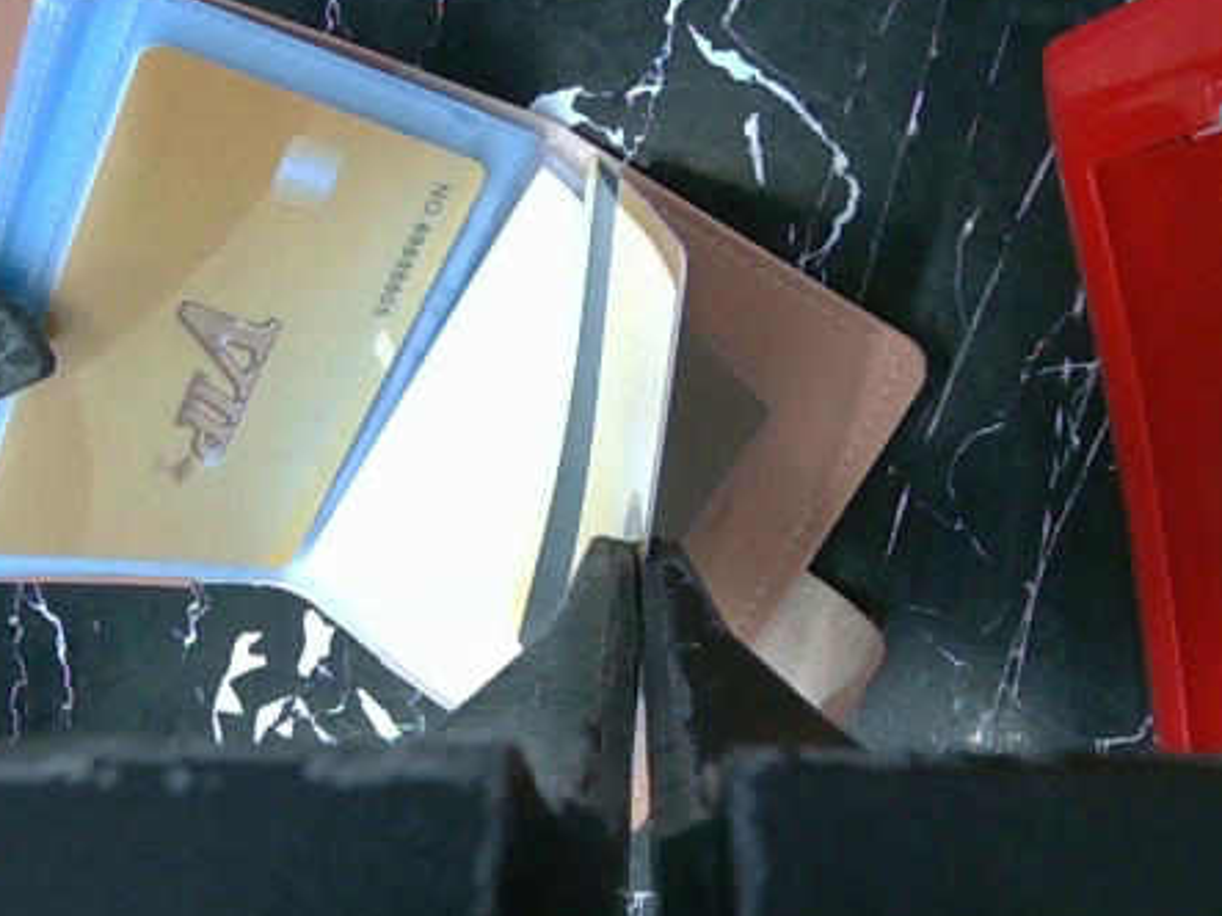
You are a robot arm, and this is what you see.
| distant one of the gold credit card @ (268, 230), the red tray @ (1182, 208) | the gold credit card |
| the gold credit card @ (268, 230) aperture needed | 5 cm |
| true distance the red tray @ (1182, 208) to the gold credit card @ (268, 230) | 12 cm |
